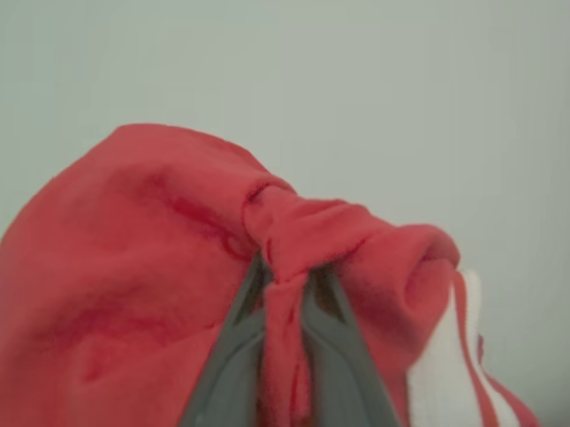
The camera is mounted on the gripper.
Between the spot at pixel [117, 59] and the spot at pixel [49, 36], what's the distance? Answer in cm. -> 5.8
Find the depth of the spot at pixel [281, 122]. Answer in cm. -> 44.8
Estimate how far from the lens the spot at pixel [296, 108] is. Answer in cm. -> 45.0
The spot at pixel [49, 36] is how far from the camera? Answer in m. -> 0.381
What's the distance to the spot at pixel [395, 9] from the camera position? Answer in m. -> 0.462
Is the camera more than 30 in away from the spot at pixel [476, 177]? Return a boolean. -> false
